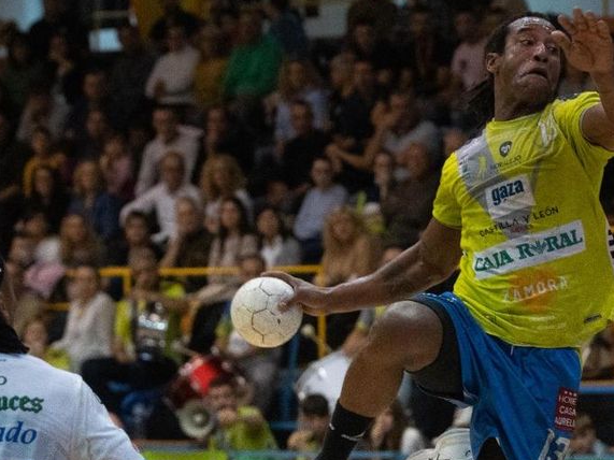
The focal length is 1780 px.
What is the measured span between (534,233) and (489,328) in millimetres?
393

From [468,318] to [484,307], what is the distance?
8 centimetres

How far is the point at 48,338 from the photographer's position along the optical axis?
1543 centimetres

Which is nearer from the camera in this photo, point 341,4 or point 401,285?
point 401,285

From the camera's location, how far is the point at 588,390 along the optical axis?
1304 cm

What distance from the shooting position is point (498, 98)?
683cm

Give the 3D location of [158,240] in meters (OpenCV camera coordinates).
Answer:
(-1.33, 0.09, 16.13)

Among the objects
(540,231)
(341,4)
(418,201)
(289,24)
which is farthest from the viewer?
(341,4)

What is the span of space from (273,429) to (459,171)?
7.35 meters

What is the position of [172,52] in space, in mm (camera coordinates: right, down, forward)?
(-1377, -1831, 18497)

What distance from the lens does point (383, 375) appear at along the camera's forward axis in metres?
6.55

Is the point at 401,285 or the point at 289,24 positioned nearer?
the point at 401,285

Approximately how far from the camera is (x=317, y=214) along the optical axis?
1529 cm

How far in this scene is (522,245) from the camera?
6.58m

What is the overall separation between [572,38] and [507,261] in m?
1.19

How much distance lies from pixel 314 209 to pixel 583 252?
8859 millimetres

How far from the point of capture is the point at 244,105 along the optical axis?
685 inches

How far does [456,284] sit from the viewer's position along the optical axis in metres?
6.86

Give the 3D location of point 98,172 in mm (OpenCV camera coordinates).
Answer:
(-1980, -547, 17164)

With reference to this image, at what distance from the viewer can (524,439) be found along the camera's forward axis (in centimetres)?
661

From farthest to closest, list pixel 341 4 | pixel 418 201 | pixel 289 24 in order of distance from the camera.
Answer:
pixel 341 4
pixel 289 24
pixel 418 201

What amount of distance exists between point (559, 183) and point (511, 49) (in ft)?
1.89
